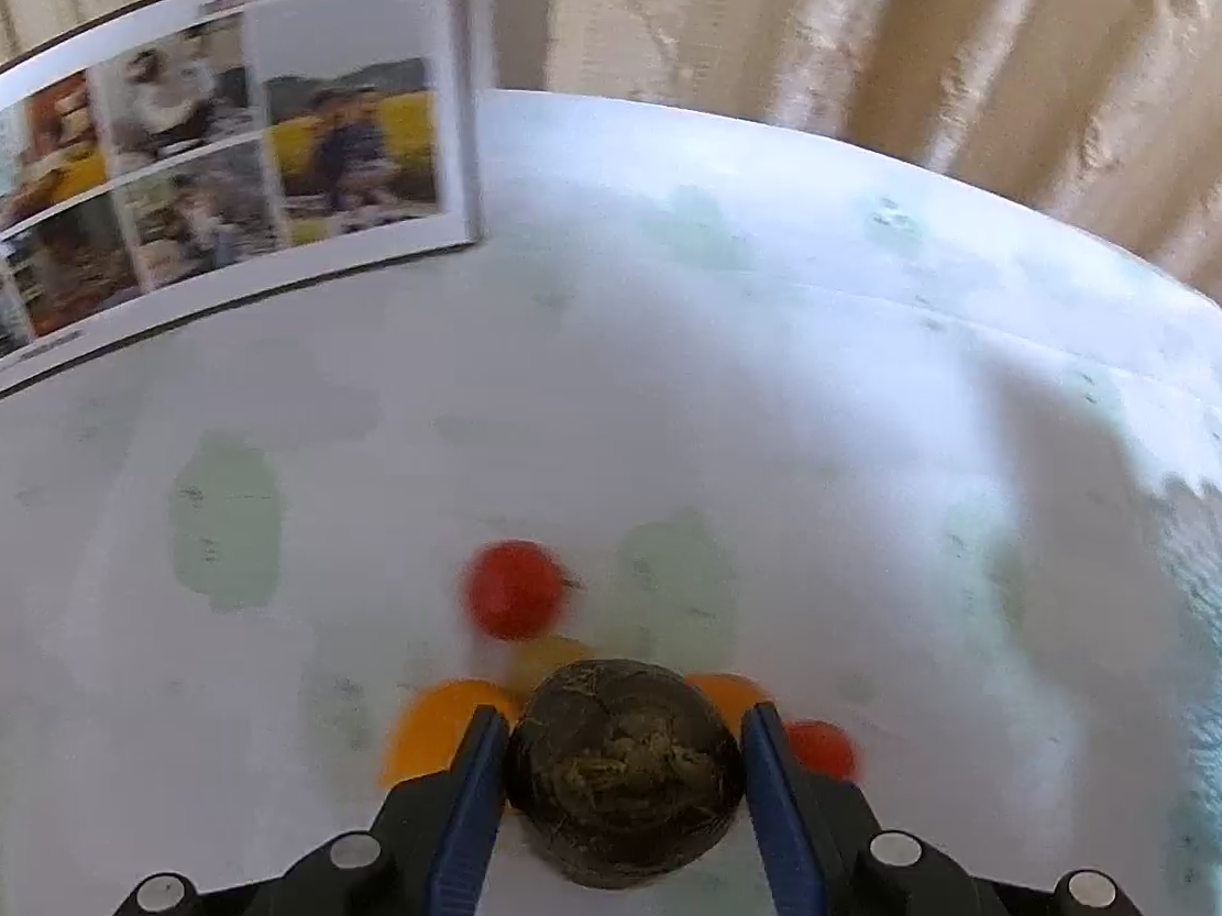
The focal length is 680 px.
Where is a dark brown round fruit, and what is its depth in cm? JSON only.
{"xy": [621, 768], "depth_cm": 10.5}
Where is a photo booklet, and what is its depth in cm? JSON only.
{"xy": [255, 133], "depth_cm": 19.7}
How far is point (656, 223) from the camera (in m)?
0.292
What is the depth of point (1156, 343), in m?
0.334
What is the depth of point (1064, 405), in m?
0.285
